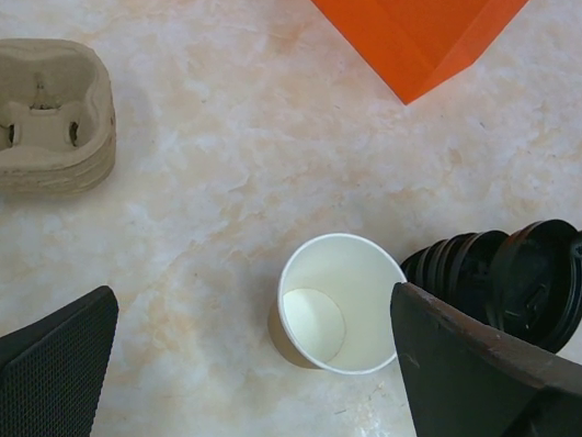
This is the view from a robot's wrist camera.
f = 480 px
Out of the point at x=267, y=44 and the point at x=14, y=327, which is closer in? The closer one is the point at x=14, y=327.
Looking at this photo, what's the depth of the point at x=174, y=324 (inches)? It's about 13.8 inches away.
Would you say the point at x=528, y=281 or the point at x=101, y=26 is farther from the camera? That's the point at x=101, y=26.
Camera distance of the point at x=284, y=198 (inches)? I'd say 16.4 inches.
